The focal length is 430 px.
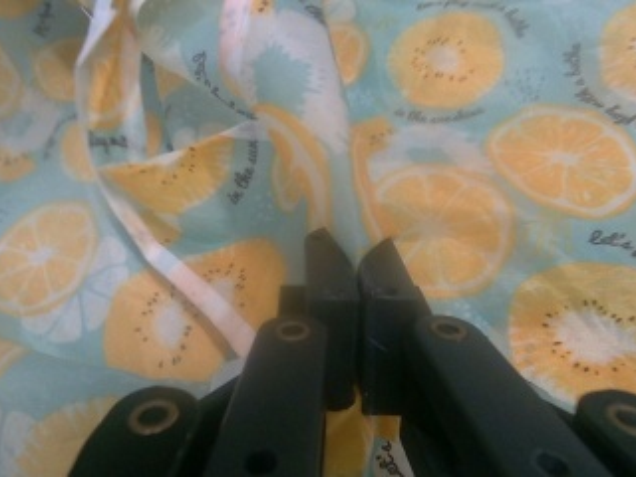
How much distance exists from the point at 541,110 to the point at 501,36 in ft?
0.124

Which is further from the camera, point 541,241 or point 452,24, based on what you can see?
point 452,24

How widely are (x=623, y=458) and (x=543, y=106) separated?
160 millimetres

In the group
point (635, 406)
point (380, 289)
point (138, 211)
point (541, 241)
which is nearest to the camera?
point (635, 406)

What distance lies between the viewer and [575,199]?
5.62 inches

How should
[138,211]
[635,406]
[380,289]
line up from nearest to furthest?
[635,406] → [380,289] → [138,211]

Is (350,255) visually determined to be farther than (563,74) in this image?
No

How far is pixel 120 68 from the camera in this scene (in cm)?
18.5

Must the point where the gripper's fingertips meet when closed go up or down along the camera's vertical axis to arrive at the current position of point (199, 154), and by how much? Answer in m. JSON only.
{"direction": "up", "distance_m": 0.041}

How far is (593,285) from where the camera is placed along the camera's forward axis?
0.122m

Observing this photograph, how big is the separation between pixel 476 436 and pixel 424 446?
17mm

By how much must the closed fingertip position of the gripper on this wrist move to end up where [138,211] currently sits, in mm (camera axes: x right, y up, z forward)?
(-79, 17, 62)

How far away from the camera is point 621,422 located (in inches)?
2.40

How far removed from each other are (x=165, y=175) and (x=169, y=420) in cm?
13.5

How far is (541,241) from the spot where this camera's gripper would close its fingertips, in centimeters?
6.3

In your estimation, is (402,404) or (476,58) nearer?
(402,404)

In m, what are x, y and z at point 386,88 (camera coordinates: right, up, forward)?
(0.029, 0.064, 0.186)

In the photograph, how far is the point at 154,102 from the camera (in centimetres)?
18.6

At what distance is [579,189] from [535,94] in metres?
0.059

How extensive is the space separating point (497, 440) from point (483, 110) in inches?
6.25

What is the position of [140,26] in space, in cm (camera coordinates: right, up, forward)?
(-7.8, 9.2, 18.5)

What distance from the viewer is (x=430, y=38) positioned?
0.194 meters

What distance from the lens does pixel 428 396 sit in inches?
2.71

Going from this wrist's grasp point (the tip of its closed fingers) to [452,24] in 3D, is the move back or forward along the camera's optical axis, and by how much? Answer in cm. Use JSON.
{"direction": "forward", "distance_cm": 8.2}

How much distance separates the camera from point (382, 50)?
0.191 metres

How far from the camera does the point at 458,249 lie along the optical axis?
137 millimetres

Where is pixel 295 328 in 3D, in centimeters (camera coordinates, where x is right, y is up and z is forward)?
(-0.4, -1.6, 7.6)
